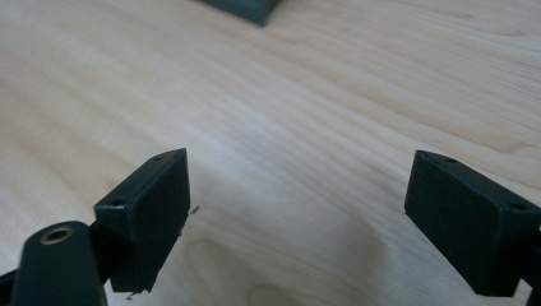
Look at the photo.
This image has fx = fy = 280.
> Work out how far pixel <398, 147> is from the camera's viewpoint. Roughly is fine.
134 millimeters
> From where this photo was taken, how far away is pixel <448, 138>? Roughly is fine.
137 millimeters
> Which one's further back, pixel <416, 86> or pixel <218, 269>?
Pixel <416, 86>
